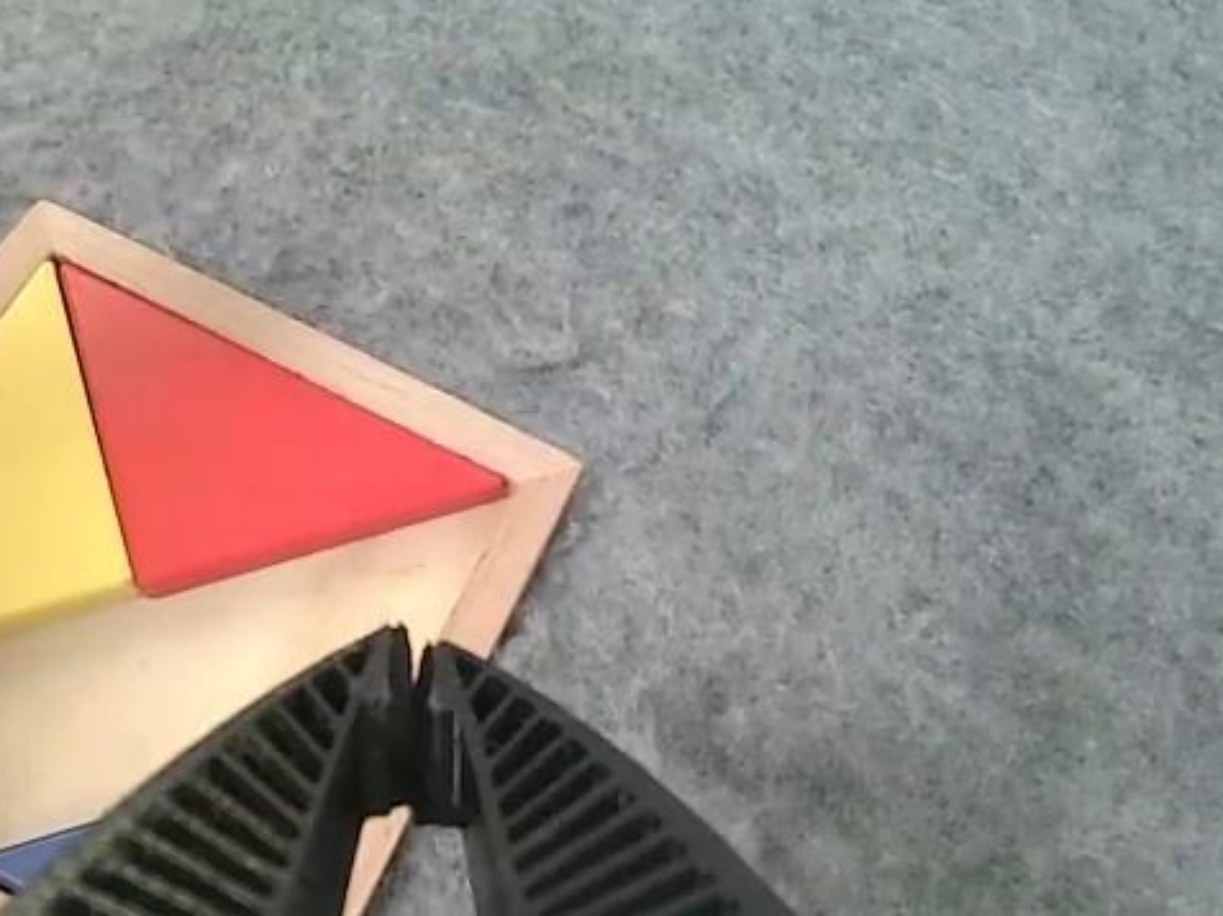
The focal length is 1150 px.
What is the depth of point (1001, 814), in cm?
21.1
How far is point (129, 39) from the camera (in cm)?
25.7
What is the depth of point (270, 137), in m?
0.250
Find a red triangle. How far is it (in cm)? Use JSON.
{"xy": [239, 465], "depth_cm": 21.2}
